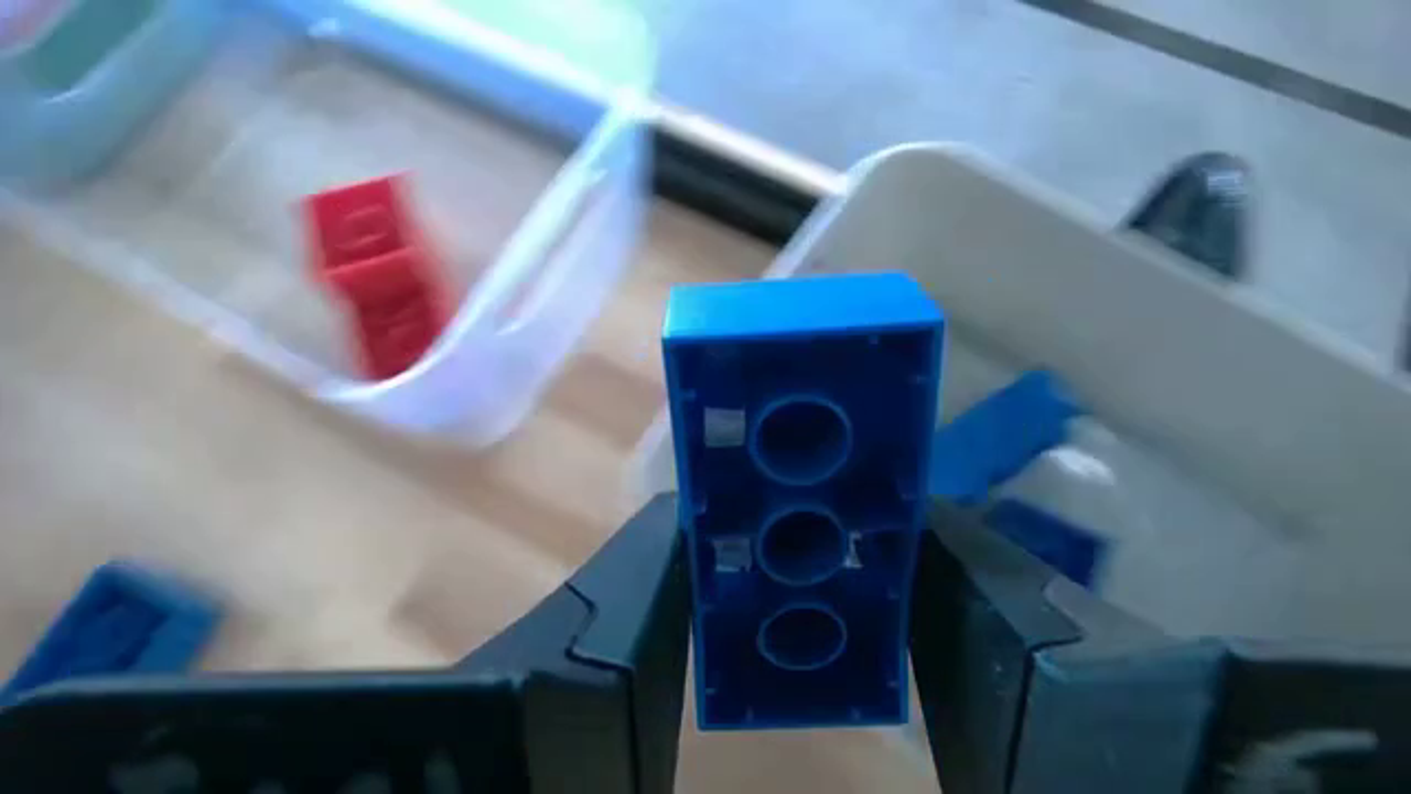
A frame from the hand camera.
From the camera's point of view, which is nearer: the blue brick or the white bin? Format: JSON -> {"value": "blue brick"}
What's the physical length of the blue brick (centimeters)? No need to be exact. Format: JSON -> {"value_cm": 6}
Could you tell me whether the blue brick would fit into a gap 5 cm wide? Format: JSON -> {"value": true}
